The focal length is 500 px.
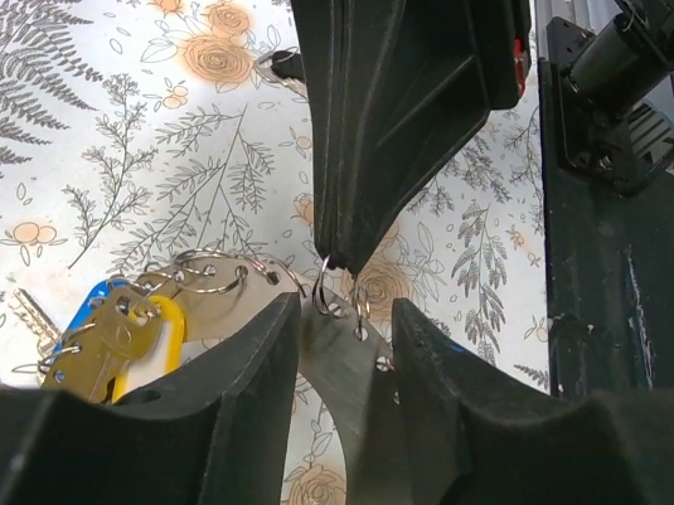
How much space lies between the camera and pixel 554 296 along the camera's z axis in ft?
0.987

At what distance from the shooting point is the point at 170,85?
0.927 feet

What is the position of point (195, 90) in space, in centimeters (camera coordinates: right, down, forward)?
(-8.2, -9.4, 28.7)

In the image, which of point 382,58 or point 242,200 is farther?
point 242,200

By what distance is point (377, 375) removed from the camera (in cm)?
15.1

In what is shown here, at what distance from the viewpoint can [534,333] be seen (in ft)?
0.916

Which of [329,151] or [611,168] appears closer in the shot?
[329,151]

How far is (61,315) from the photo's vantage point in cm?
20.6

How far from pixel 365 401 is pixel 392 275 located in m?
0.123

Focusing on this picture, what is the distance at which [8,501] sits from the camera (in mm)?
31

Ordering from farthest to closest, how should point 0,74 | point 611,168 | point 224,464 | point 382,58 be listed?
point 611,168, point 0,74, point 382,58, point 224,464

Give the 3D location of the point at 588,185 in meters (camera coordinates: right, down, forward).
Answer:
(0.190, -0.050, 0.365)

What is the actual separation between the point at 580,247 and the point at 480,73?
0.212 meters

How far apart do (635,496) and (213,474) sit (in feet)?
0.156

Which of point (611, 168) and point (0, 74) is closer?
point (0, 74)

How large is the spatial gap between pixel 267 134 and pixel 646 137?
1.082 ft

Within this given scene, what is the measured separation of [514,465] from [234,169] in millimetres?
241

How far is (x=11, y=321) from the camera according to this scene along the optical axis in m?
0.199

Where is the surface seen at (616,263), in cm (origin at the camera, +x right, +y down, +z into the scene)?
(19.2, 0.8, 33.2)

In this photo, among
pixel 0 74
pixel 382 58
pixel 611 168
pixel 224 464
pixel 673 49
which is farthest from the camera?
pixel 611 168

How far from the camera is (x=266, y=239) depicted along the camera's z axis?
25.4 centimetres

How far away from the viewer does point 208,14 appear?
321 mm

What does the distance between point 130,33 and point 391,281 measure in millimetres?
212
